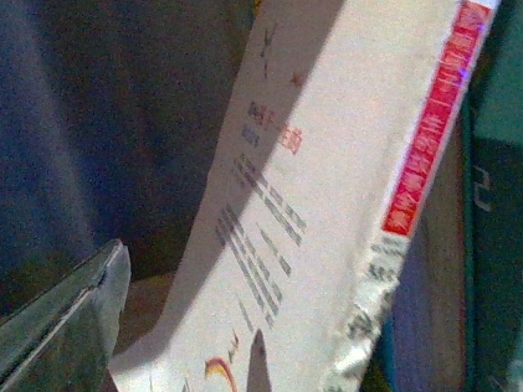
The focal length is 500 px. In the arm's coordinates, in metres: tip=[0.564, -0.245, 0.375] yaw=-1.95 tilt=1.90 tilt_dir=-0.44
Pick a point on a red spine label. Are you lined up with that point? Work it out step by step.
Red spine label: pixel (450, 80)
Spot straight below the gripper: (335, 329)
Offset right in the picture ≈ 0.029 m
Offset up in the picture ≈ -0.002 m
Picture right, in the arm's axes = (cos(yaw), sin(yaw)) = (cos(-1.95), sin(-1.95)) = (-0.370, -0.929)
Picture up, in the arm's axes = (-sin(yaw), cos(yaw)) = (0.929, -0.370)
Move = offset right · picture right + offset up · picture up = 0.029 · (-0.370, -0.929) + (-0.002) · (0.929, -0.370) = (-0.013, -0.026) m
Target = tip + move = (0.564, -0.245) + (-0.013, -0.026) = (0.551, -0.271) m
Length of the move = √((-0.013)² + (-0.026)²) = 0.029 m
Lined up (within 0.02 m)? 0.029 ≥ 0.02, so no
